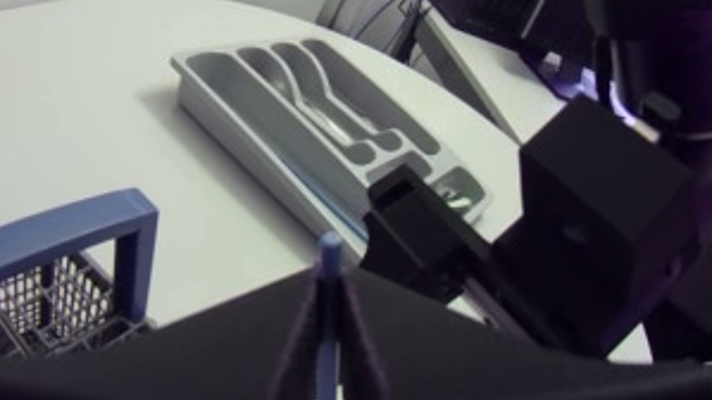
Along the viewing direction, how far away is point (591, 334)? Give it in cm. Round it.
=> Roughly 15 cm
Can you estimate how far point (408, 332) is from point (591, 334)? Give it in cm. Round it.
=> Roughly 11 cm
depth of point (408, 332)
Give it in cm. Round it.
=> Roughly 7 cm
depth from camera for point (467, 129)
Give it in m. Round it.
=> Roughly 0.92 m
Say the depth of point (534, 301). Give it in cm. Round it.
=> Roughly 16 cm
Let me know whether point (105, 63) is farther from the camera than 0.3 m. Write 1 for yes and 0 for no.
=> 1
